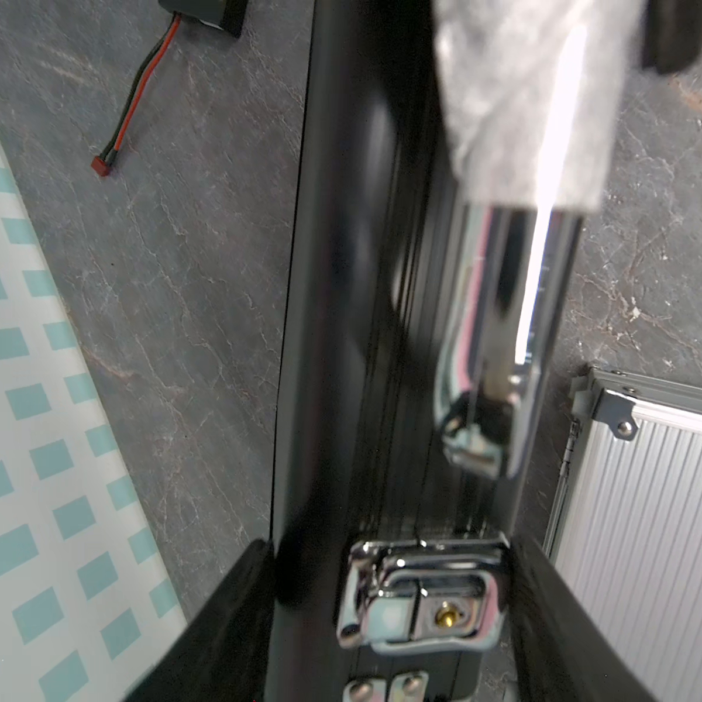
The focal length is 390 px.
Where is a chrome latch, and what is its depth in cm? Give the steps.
Location: (423, 601)
Edge pixels: (421, 541), (423, 652)
Size in pixels = sqrt((423 - 421)^2 + (652 - 541)^2) = 111 px
True size: about 2.5 cm
Distance from the camera = focal length * true size / size in pixels = 390 * 2.5 / 111 = 8.8 cm
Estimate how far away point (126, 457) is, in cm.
41.5
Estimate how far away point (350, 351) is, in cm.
7.9
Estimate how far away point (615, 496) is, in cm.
19.2
